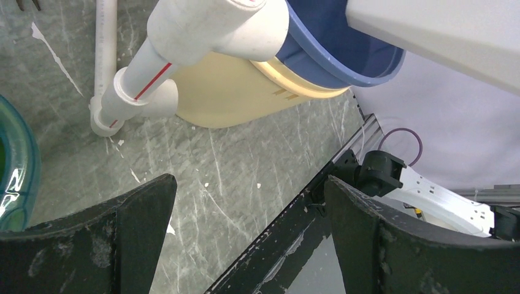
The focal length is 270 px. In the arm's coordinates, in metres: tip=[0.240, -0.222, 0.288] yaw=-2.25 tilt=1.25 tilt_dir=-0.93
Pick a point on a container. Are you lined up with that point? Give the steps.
Container: at (354, 54)
Spot straight below the gripper: (132, 203)
Offset right in the image: about 0.161 m
Offset up in the image: about 0.166 m
Image right, in the arm's axes = (cos(yaw), sin(yaw)) = (cos(-2.25), sin(-2.25)) = (-0.628, -0.778)
Image up, in the arm's axes = (-sin(yaw), cos(yaw)) = (0.778, -0.628)
Move = offset right * image right + offset up * image up = 0.161 * (-0.628, -0.778) + 0.166 * (0.778, -0.628) = (0.028, -0.230) m
Goal = tip + move = (0.240, -0.222) + (0.028, -0.230) = (0.268, -0.452) m
Distance to move = sqrt(0.028^2 + (-0.230)^2) = 0.232 m
Lined up (within 0.02 m)? 0.232 >= 0.02, so no
